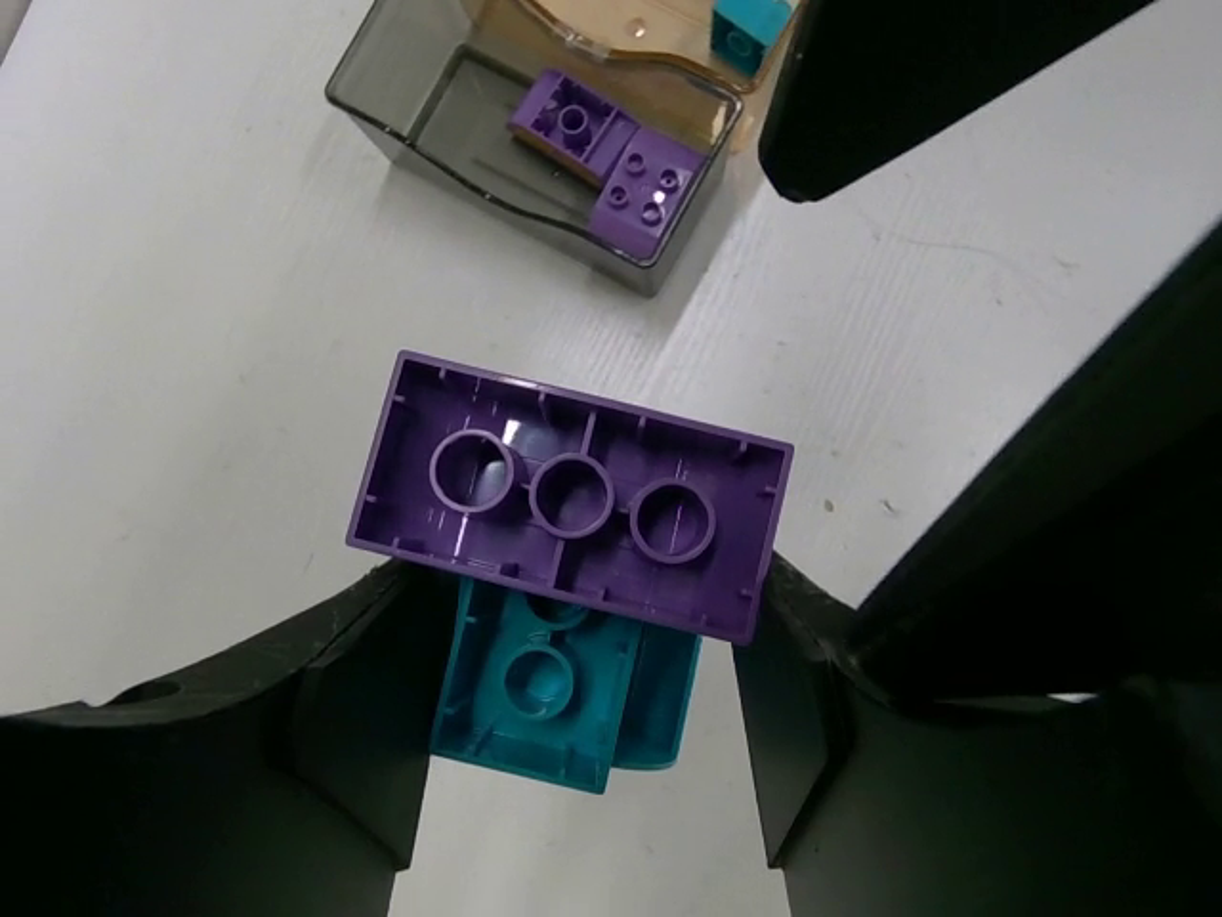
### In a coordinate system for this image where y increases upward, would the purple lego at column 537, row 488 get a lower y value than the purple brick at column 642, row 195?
yes

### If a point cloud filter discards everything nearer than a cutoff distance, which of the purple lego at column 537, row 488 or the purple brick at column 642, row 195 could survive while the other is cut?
the purple brick

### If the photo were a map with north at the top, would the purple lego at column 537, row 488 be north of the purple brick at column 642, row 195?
no

